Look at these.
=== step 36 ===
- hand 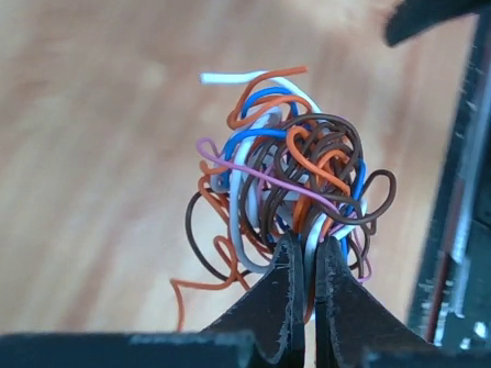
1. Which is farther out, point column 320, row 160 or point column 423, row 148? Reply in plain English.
Point column 423, row 148 is the more distant one.
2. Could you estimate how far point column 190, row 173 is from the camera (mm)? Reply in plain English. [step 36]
Approximately 387 millimeters.
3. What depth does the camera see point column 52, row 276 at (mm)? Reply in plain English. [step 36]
The depth is 339 millimeters.
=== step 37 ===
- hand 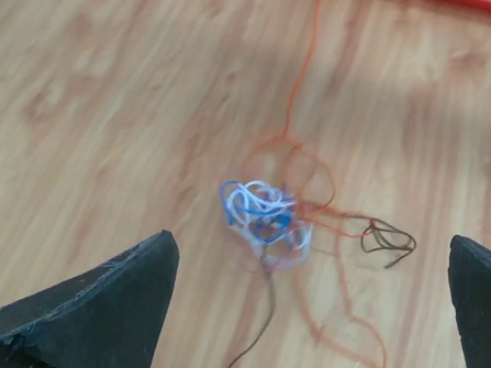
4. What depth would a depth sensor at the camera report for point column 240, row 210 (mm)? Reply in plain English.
Around 468 millimeters.
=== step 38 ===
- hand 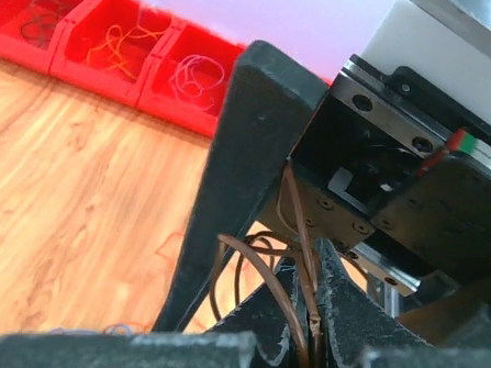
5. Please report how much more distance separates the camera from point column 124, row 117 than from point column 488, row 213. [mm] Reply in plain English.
By about 594 millimeters.
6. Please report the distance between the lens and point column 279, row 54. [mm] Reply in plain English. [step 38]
114 millimeters from the camera.
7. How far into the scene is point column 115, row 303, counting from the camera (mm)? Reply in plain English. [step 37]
I'd estimate 108 millimeters.
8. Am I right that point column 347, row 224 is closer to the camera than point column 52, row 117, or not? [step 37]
yes
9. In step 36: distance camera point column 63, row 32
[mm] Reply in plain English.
Roughly 376 millimeters.
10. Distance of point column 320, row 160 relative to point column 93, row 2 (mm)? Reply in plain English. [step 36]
I'd say 316 millimeters.
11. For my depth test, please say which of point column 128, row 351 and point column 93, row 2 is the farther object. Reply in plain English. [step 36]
Point column 93, row 2 is further away.
